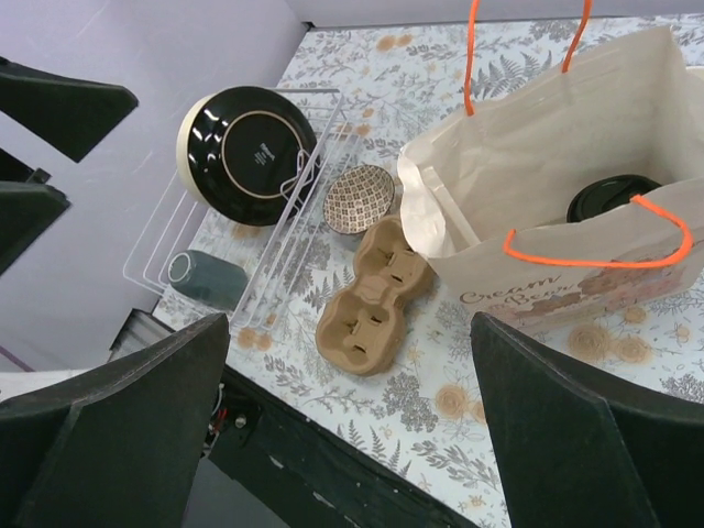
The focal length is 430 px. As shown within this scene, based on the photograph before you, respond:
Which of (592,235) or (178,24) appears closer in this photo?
(592,235)

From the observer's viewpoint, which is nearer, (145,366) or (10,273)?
(145,366)

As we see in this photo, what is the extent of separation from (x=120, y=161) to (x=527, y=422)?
0.852 metres

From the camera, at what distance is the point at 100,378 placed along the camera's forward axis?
9.0 cm

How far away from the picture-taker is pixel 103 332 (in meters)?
0.846

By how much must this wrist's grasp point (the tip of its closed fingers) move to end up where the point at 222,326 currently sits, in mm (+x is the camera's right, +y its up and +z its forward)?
(-42, 0, -4)

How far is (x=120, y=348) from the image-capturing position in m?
0.871

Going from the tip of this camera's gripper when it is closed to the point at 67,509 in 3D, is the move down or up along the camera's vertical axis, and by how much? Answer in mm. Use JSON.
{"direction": "down", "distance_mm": 20}

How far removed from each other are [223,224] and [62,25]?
15.66 inches

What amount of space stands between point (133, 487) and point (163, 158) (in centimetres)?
85.9

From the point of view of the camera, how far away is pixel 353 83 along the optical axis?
83.1 cm

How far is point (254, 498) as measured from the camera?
60.9 cm

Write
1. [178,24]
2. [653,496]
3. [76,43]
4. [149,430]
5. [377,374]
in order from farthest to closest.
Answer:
[178,24]
[76,43]
[377,374]
[149,430]
[653,496]

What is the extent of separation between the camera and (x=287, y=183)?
69.5cm

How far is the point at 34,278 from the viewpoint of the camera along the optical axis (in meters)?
0.725

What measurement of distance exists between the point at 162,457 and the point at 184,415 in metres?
0.013

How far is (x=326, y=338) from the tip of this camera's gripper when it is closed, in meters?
0.431

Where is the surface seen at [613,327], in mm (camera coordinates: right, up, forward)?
(292, -65, 479)

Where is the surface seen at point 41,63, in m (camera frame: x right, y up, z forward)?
(-0.474, 0.313, 0.650)

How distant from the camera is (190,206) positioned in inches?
35.87

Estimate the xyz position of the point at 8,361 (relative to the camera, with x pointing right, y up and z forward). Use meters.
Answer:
(-0.589, -0.158, 0.730)

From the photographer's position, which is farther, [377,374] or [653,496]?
[377,374]

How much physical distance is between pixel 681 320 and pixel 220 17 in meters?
0.913

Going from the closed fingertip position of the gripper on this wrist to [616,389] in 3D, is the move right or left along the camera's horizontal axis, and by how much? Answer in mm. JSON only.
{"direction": "right", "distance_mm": 52}

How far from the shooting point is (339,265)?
27.06 inches

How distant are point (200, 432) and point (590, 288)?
35.7 centimetres

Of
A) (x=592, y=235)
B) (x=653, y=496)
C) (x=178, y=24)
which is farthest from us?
(x=178, y=24)
